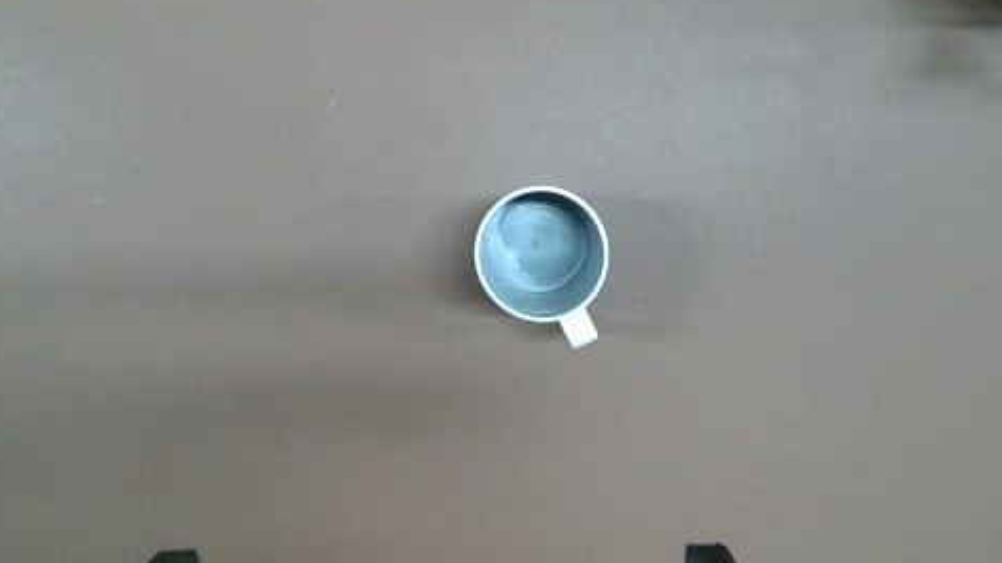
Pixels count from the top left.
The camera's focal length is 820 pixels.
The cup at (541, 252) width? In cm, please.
9.2 cm.

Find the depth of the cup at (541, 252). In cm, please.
59.0 cm.

